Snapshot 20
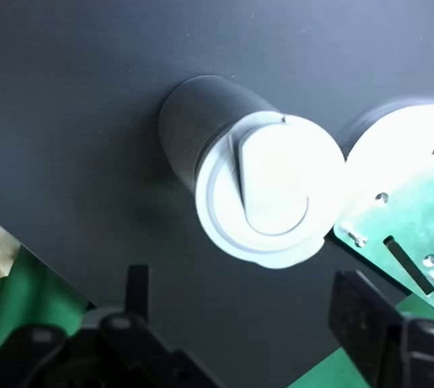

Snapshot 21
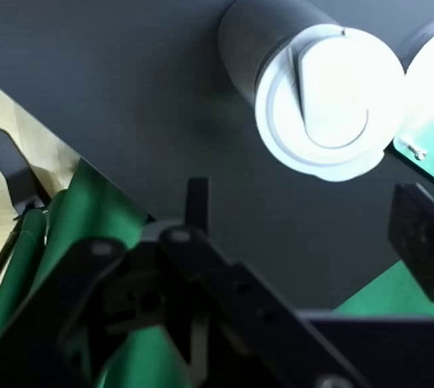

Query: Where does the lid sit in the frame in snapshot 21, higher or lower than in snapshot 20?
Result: higher
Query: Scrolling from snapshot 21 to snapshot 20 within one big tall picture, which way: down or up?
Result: up
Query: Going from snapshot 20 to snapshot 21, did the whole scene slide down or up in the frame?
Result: up
